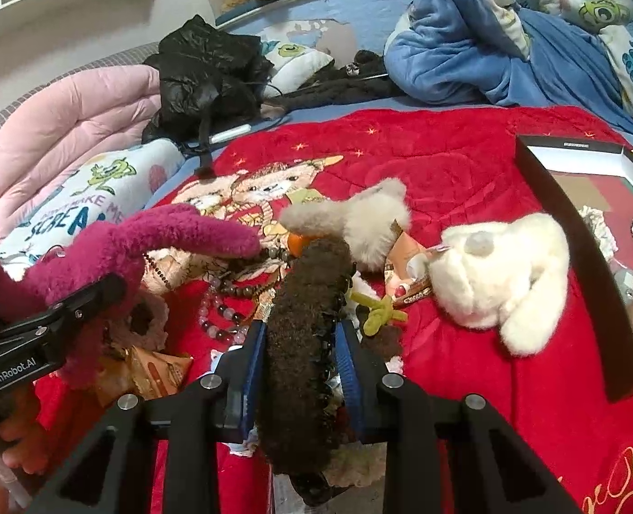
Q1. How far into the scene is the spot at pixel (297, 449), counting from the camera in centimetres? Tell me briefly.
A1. Around 8.0 cm.

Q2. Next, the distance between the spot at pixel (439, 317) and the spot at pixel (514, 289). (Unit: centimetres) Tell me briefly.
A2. Best guess: 5.5 cm.

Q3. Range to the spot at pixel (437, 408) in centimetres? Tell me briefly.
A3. 6.9 cm, roughly.

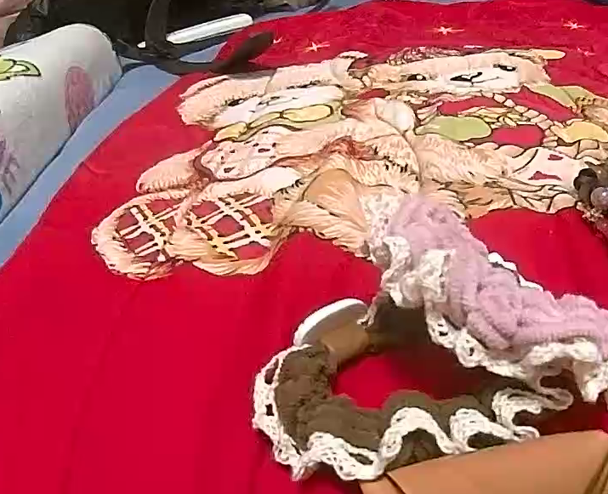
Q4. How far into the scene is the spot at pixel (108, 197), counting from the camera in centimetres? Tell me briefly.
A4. Around 26.1 cm.

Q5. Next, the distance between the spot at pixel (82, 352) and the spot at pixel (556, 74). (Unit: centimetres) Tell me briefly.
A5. Best guess: 33.6 cm.

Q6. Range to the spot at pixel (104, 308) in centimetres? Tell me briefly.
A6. 17.8 cm, roughly.

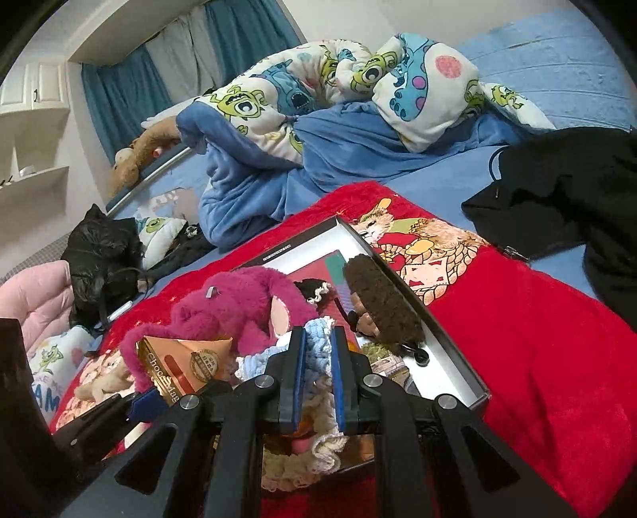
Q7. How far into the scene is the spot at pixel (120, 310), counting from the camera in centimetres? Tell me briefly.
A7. Around 72.6 cm.

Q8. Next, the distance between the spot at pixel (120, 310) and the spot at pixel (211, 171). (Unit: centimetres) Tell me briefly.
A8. Best guess: 64.7 cm.

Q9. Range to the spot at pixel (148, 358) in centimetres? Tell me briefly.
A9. 10.1 cm, roughly.

